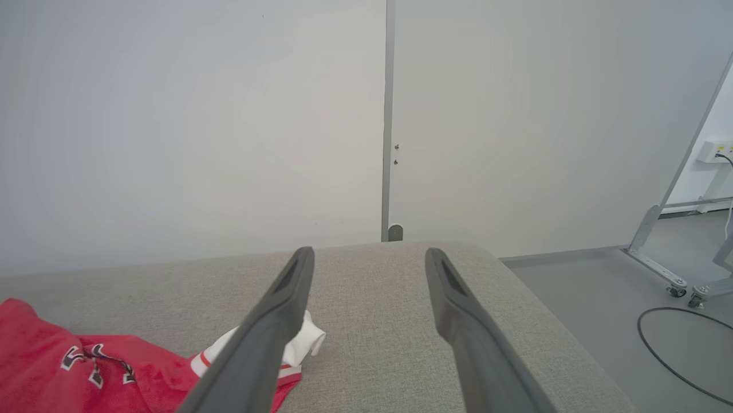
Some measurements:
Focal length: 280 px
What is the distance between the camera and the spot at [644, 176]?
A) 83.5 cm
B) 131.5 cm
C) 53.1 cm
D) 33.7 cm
A)
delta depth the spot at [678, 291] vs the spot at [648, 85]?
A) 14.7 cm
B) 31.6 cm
A)
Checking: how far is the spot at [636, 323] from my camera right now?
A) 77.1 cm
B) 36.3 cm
A)
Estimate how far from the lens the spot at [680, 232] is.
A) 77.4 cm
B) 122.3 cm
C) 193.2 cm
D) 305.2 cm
B)
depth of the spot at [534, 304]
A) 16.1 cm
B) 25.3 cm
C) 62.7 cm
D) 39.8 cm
D)
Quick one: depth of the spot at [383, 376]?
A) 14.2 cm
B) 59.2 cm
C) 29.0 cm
C)
